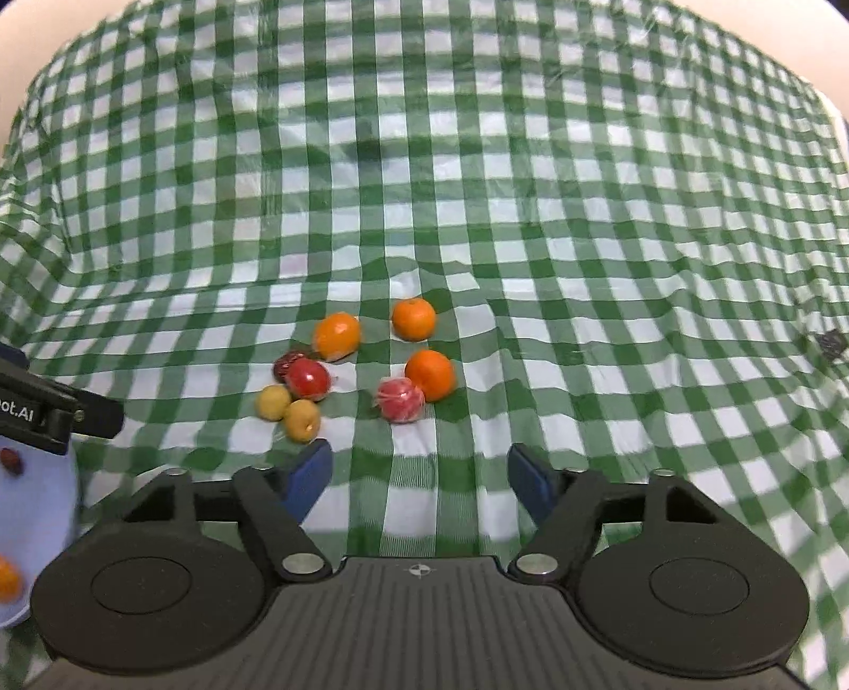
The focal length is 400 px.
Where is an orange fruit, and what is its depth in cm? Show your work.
Position in the image: (429, 370)
Edges: (415, 353), (449, 393)
Apparent size = sqrt((449 - 415)^2 + (393 - 353)^2) = 52 px
Actual size ≈ 3.6 cm
Distance from the camera = focal length * actual size / apparent size = 400 * 3.6 / 52 = 27.7 cm
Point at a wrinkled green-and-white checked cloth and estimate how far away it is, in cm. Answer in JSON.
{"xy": [614, 199], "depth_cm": 41.9}
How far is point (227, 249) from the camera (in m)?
0.415
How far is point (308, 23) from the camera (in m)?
0.345
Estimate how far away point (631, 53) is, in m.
0.376
